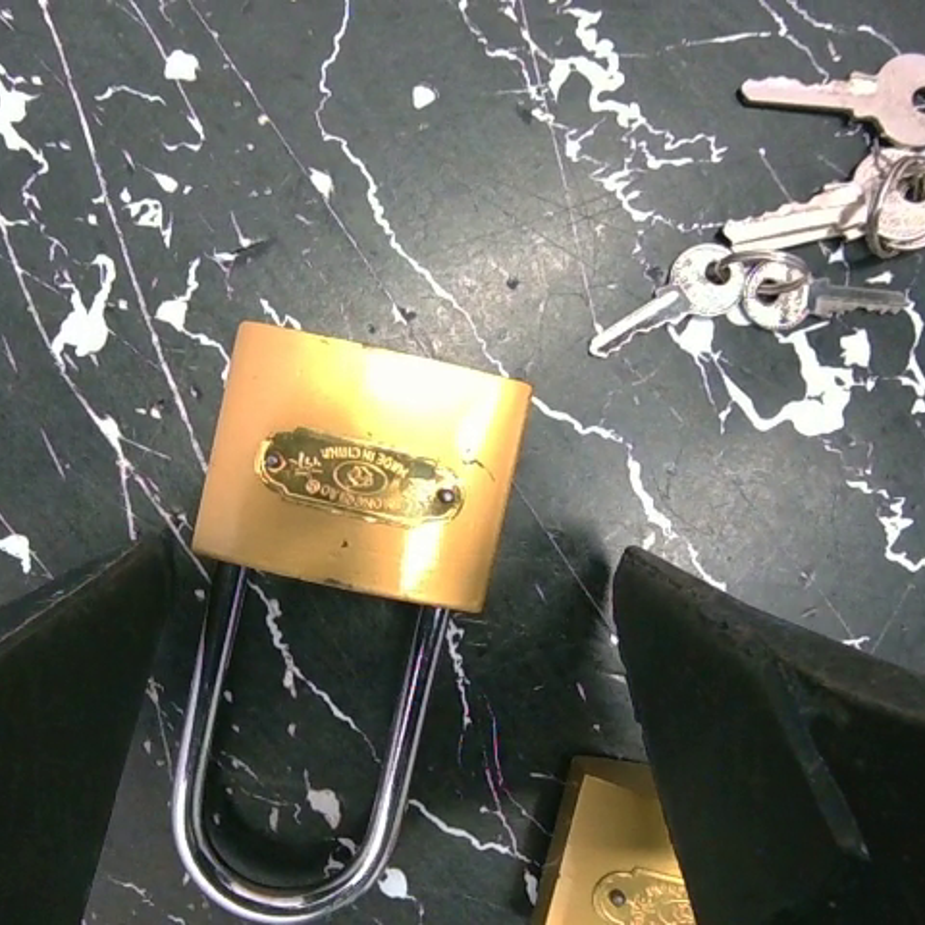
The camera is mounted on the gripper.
Query: Compared with the brass padlock at (363, 461), does the thin silvery key at (698, 290) have more room between it and the photo's bottom edge?
Result: yes
Query: If sunlight bounced off a mirror at the brass padlock at (363, 461) and landed on the small silver key at (885, 97), which way in the frame would the reflected light travel, left or right?
Result: right
Query: Hauling the brass padlock at (363, 461) over to the small silver key at (885, 97), which side of the brass padlock at (363, 461) is the leading side, left or right?
Result: right
Query: Scanning the photo from top to bottom, which of the small silver key at (885, 97) or the thin silvery key at (698, 290) would you reach last?
Result: the thin silvery key
